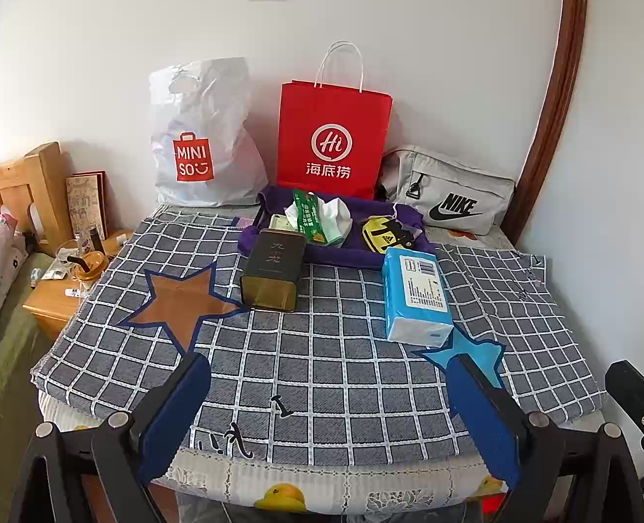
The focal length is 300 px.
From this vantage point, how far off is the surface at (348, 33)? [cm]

Maybe 55.1cm.

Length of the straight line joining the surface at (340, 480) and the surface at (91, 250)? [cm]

Straight line: 84.2cm.

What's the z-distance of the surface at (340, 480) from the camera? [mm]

I'd say 254mm.

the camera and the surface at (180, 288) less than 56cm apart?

Yes.

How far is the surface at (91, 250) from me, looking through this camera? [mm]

Close to 679mm.

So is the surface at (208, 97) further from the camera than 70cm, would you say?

No.

